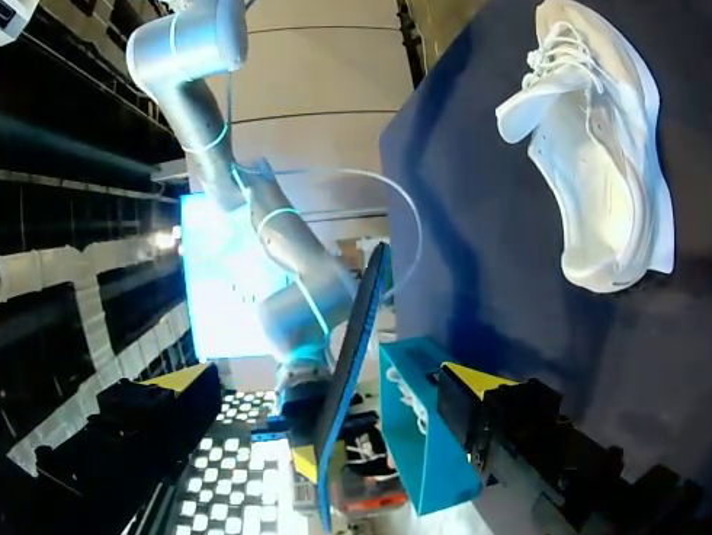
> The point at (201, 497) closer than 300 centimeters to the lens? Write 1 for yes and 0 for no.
0
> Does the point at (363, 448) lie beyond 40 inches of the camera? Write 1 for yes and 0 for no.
1
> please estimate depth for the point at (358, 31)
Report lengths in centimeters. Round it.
~195 centimeters.
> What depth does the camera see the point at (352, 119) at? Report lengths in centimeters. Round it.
~209 centimeters.
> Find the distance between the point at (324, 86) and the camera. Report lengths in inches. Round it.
~79 inches.
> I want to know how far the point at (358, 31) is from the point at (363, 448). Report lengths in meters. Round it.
~3.39 meters.
